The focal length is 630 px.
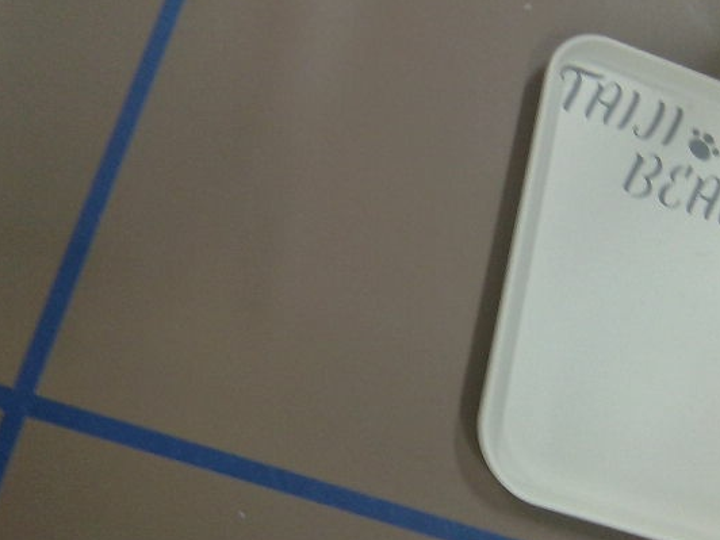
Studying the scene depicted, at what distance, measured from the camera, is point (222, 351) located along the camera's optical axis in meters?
0.307

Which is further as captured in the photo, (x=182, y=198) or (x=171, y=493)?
(x=182, y=198)

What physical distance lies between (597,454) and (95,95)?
32.2 cm

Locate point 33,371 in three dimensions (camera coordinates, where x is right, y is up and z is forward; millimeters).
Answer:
(-153, -48, 288)

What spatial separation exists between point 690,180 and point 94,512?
0.372 meters

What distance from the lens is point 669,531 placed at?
32.0 centimetres

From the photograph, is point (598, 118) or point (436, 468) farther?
point (598, 118)

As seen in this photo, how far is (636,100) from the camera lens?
39.1 cm

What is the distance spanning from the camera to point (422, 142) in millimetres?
359

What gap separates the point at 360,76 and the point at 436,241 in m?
0.106

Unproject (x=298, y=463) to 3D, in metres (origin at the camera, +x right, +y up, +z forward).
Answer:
(-0.030, -0.093, 0.299)

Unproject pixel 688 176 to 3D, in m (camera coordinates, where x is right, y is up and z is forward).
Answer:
(0.196, 0.056, 0.384)

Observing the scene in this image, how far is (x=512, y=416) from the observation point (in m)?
0.321

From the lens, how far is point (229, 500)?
0.289m

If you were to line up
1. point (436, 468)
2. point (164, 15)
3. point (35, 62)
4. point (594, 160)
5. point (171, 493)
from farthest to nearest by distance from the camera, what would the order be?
point (594, 160) > point (164, 15) > point (35, 62) > point (436, 468) > point (171, 493)

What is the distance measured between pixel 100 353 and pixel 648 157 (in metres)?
0.326

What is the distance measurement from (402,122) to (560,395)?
172 mm

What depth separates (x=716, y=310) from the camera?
363 millimetres

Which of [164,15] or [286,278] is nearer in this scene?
[286,278]

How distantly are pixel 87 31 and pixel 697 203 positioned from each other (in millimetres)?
361

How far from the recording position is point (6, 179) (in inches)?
12.23

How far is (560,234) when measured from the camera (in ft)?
1.167

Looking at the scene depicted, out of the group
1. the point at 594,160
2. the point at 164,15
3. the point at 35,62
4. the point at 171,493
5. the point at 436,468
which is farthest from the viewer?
the point at 594,160
